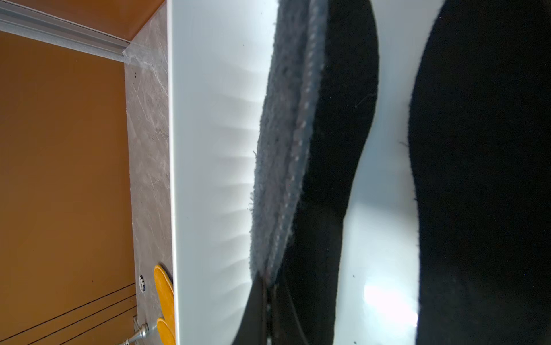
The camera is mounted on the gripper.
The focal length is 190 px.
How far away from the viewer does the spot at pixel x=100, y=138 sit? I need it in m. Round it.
about 0.49 meters

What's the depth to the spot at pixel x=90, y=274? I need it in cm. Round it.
about 51 centimeters

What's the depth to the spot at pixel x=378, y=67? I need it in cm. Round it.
about 10 centimeters

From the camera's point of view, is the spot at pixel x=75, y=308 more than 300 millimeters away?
yes

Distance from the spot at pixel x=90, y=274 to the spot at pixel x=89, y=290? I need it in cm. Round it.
about 4 centimeters

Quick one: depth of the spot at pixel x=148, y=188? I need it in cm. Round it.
about 41 centimeters

